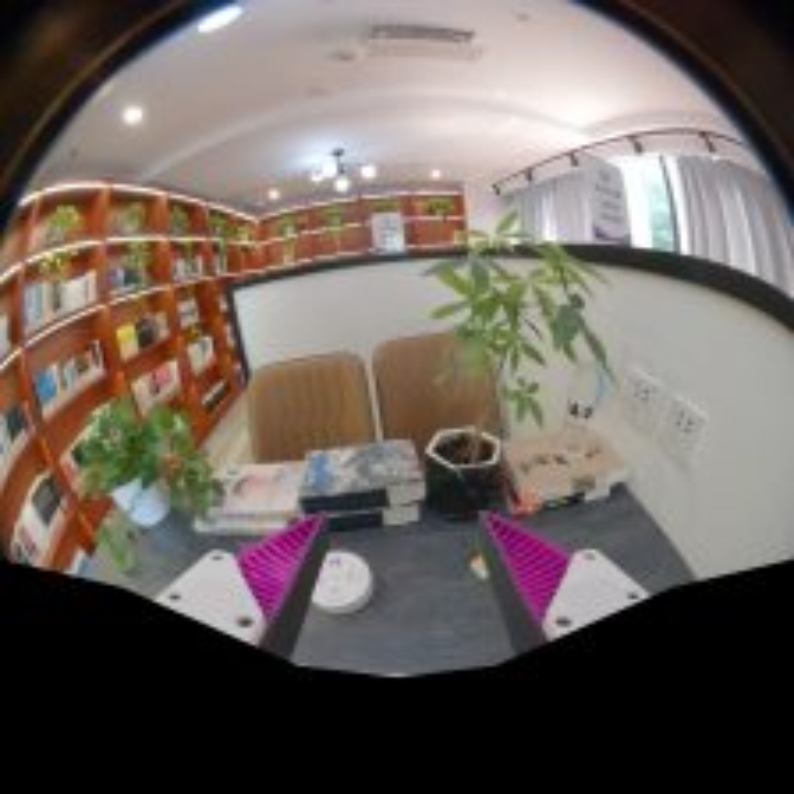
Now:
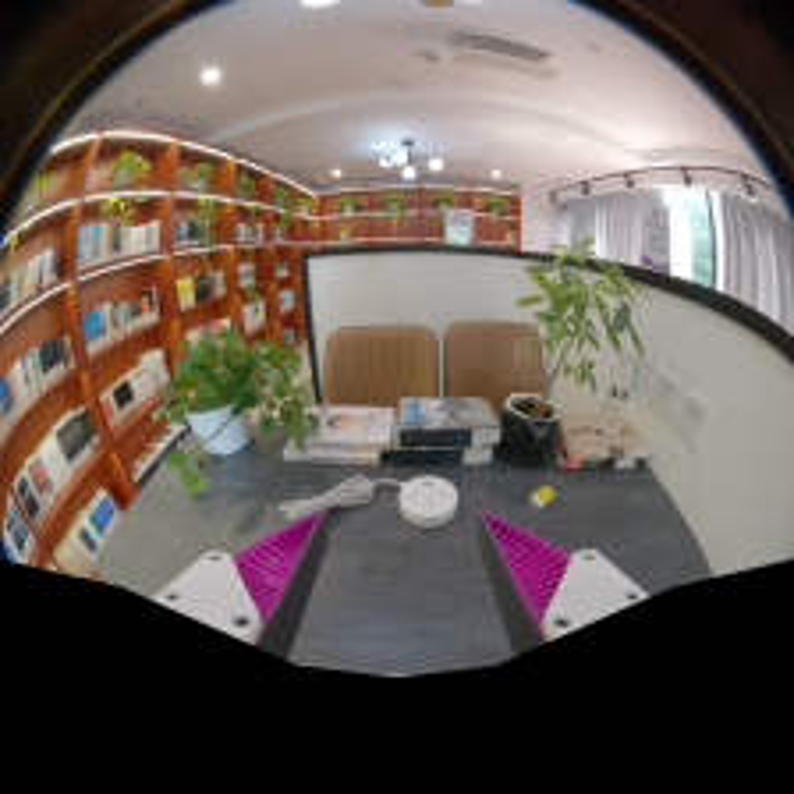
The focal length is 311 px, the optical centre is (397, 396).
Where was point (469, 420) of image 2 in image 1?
[384, 475]
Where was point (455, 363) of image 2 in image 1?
[390, 388]
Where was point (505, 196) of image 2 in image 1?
[447, 196]
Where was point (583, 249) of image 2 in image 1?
[505, 231]
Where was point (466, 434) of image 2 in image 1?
[379, 494]
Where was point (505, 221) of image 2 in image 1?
[449, 221]
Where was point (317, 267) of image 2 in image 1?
[243, 299]
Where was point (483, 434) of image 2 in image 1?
[402, 491]
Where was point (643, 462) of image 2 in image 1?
[621, 487]
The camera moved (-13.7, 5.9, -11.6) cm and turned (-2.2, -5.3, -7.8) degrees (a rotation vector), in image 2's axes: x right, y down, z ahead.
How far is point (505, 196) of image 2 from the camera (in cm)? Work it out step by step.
Same point in image 1: (447, 196)
Lens distortion: too large to triangulate
Depth ≈ 388.3 cm
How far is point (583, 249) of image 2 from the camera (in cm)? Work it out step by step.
Same point in image 1: (505, 231)
Lens distortion: too large to triangulate
Depth ≈ 46.3 cm
